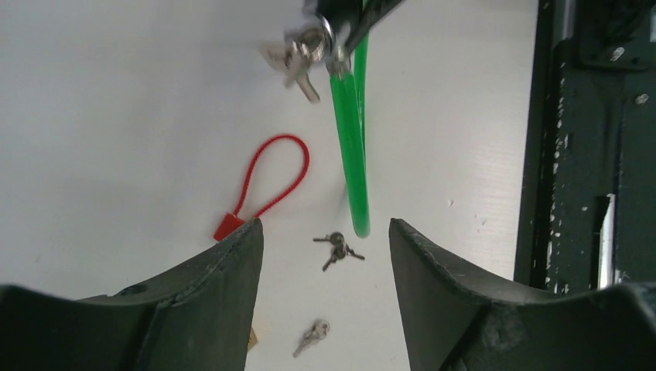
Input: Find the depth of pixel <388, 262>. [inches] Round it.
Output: 14 inches.
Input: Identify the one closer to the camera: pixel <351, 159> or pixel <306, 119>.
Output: Pixel <351, 159>.
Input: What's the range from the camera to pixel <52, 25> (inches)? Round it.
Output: 17 inches.
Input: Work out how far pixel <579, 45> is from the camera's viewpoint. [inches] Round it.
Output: 14 inches.
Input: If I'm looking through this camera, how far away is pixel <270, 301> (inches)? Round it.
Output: 14 inches.
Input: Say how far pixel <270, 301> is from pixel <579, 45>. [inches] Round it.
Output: 17 inches.
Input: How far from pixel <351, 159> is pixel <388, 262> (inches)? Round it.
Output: 8 inches.
